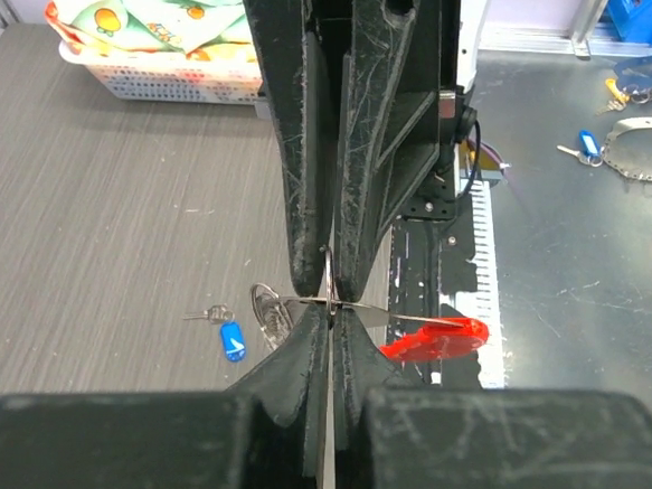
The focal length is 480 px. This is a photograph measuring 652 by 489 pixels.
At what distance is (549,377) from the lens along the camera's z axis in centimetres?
51.1

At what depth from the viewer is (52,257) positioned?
0.618m

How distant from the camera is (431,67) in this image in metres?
0.158

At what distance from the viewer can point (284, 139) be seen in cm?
13.7

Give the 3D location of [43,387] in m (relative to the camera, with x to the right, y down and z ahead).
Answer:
(-0.311, 0.158, 0.530)

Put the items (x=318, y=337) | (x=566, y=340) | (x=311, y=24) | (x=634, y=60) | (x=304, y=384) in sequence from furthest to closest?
(x=634, y=60), (x=566, y=340), (x=311, y=24), (x=318, y=337), (x=304, y=384)

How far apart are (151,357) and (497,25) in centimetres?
74.3

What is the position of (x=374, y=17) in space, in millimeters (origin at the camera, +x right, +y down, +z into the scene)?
(13, -60, 129)

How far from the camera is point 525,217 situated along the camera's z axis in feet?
2.044

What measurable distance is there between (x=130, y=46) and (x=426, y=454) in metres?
0.789

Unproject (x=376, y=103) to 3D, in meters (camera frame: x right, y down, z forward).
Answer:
(0.014, -0.038, 0.131)

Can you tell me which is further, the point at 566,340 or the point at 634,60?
the point at 634,60

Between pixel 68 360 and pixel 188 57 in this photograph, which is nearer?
pixel 68 360

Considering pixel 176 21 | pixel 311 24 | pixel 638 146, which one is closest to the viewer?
pixel 311 24

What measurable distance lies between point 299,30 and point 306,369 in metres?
0.094

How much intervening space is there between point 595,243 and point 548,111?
0.234m

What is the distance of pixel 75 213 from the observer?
0.653 metres

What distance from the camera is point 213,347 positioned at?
54.8 centimetres

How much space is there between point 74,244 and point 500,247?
54.4 cm

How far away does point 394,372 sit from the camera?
91 millimetres

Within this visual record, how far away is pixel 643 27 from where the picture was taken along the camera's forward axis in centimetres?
77.3

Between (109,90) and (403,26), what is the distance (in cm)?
71.9

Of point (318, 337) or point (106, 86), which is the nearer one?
point (318, 337)
